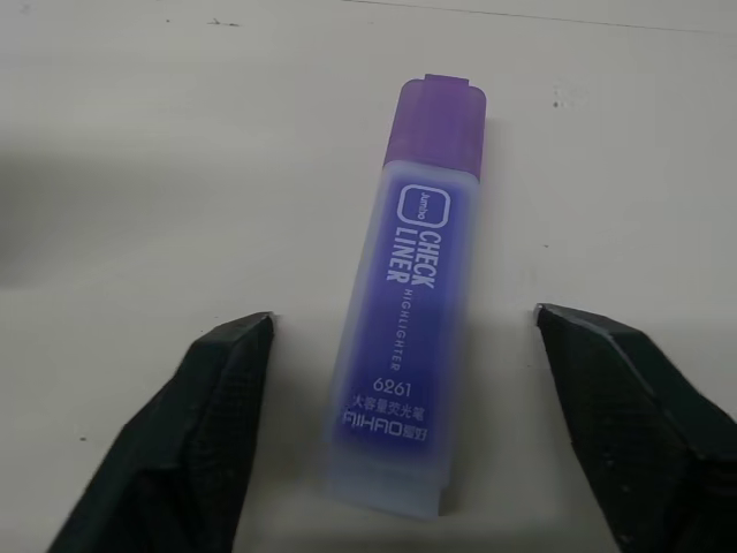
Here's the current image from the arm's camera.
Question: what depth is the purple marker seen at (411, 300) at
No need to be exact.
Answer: 4 in

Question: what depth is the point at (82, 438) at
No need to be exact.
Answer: 4 in

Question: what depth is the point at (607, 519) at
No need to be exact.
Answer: 3 in

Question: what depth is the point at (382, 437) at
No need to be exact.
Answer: 3 in

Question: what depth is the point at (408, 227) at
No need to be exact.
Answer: 4 in

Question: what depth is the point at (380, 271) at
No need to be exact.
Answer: 4 in

